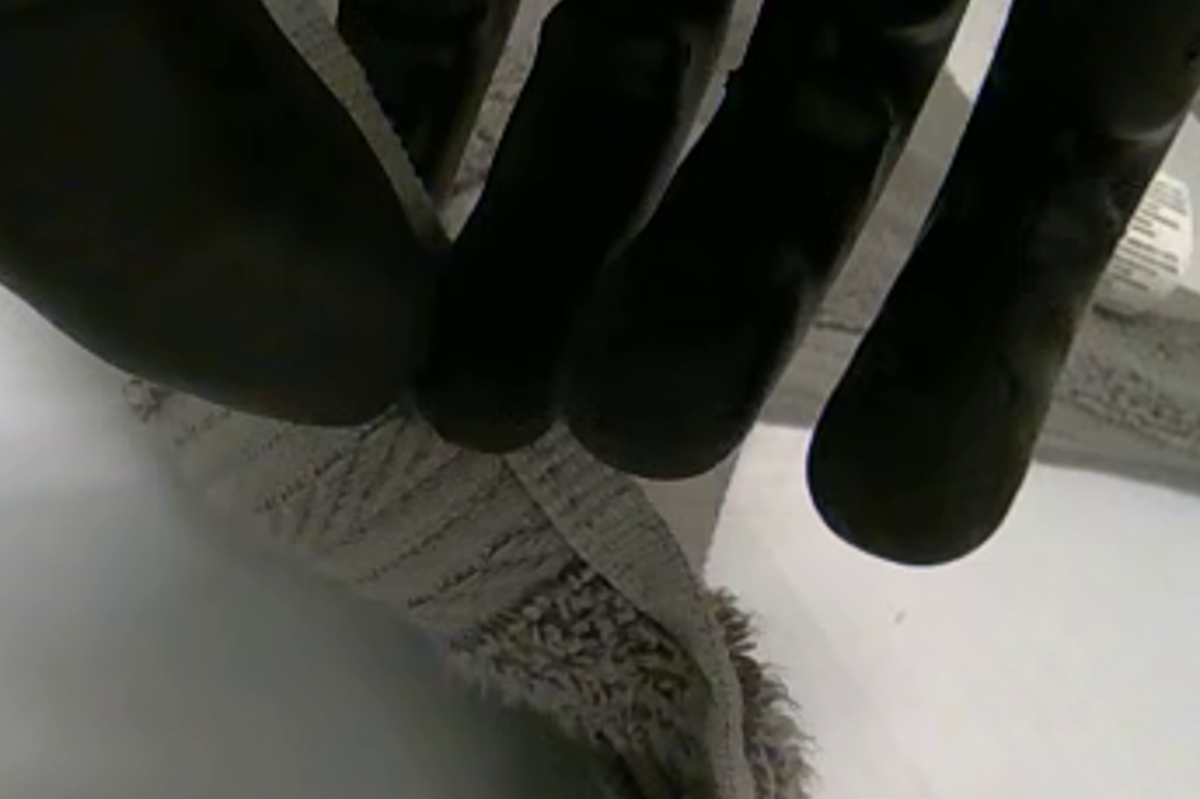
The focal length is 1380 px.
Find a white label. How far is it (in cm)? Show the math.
Pixel: (1145, 273)
Endpoints: (1129, 304), (1187, 189)
Span in pixels = √((1187 - 1129)² + (304 - 189)²) = 129 px
True span ≈ 3.2 cm
Distance from the camera = focal length × true span / span in pixels = 1380 × 3.2 / 129 = 34.2 cm
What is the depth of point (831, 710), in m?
0.220
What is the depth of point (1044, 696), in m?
0.254
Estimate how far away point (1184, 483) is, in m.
0.349
